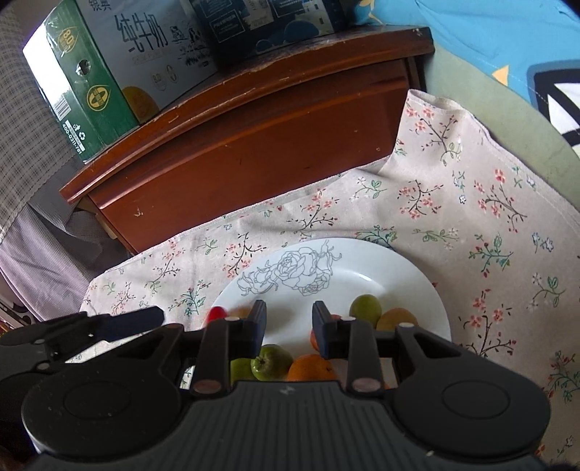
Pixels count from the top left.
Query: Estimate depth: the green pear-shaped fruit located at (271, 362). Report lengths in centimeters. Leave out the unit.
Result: 16.7
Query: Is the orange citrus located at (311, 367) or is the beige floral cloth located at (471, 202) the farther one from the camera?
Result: beige floral cloth
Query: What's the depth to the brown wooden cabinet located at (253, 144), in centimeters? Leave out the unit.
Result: 27.6
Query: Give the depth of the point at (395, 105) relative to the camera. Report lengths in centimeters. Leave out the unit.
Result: 24.9
